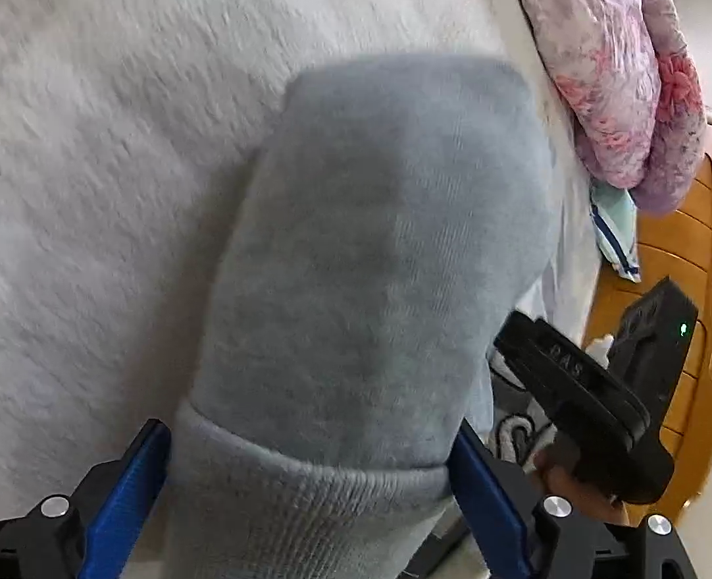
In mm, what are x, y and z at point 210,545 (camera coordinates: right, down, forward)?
(-37, 68, 87)

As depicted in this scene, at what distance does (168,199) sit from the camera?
0.411 ft

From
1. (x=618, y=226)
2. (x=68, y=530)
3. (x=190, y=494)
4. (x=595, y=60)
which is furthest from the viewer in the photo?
(x=618, y=226)

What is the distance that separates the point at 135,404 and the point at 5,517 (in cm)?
7.2

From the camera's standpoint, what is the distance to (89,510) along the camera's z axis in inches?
2.63

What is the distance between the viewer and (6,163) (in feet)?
0.260

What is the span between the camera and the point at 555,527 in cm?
6.9

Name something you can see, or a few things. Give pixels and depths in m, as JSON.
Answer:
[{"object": "sleeve", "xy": [371, 264], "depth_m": 0.096}]

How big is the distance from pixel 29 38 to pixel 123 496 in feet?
0.436

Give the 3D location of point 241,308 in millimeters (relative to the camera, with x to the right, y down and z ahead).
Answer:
(-30, 5, 103)

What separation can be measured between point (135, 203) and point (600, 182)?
3.499 feet

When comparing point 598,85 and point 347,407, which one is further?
point 598,85

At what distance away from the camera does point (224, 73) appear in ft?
0.424

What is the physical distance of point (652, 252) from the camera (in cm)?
110.2

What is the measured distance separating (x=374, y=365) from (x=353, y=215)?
0.036m

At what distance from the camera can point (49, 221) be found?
0.094 metres

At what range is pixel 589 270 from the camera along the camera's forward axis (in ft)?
3.217

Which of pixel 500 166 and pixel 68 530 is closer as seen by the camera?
pixel 68 530
